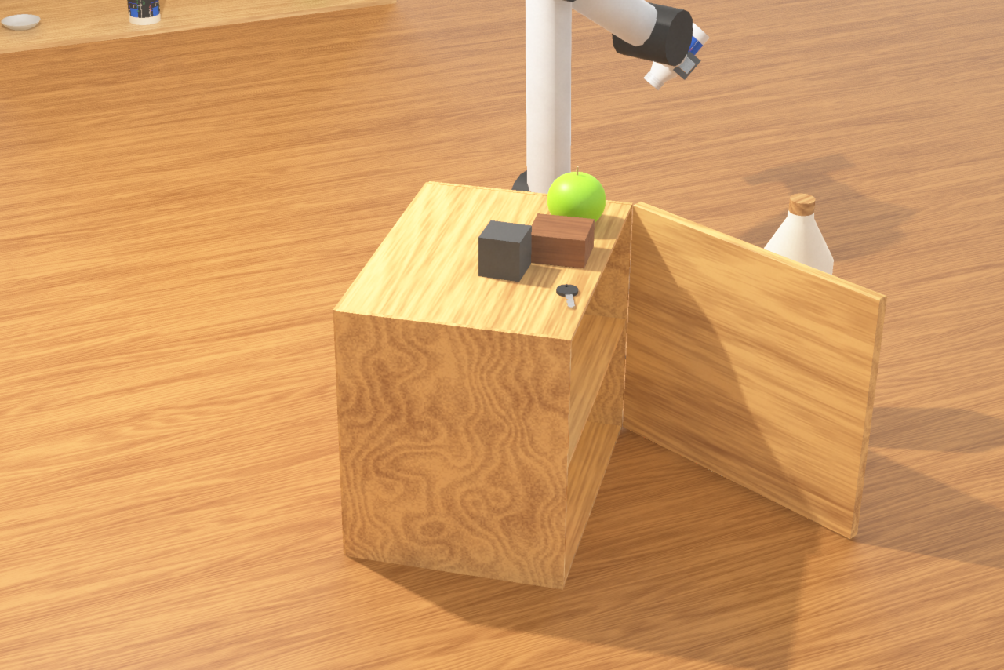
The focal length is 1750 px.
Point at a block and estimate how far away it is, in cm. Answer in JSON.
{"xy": [562, 240], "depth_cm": 189.6}
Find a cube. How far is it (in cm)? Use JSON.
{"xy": [504, 250], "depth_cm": 186.4}
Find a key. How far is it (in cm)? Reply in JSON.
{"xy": [568, 293], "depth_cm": 184.4}
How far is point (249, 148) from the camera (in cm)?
301.2
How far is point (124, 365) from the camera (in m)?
2.337
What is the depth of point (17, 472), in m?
2.104
